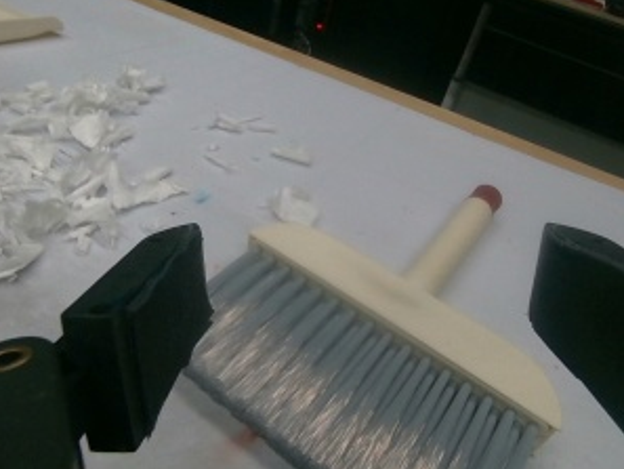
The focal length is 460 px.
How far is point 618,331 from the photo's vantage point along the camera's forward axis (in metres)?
0.07

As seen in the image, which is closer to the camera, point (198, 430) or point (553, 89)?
point (198, 430)

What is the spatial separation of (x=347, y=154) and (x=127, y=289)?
30.5 cm

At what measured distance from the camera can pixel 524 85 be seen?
1.53 meters

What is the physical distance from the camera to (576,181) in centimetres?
41.1

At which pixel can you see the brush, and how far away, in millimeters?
[383, 333], 201 millimeters

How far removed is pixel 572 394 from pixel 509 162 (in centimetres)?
24.9

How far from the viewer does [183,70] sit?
0.42 metres

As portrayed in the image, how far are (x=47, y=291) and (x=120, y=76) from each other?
235 millimetres

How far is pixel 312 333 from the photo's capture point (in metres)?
0.20

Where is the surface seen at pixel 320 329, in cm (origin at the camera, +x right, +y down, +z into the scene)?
(0.4, 4.1, 19.8)

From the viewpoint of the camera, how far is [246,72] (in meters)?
0.45

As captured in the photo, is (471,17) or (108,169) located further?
(471,17)

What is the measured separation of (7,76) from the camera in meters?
0.35

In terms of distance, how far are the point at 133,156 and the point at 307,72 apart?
25.1 cm

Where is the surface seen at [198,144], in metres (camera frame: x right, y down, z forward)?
(-0.080, -0.064, 0.328)

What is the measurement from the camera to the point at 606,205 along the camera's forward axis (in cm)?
38.9
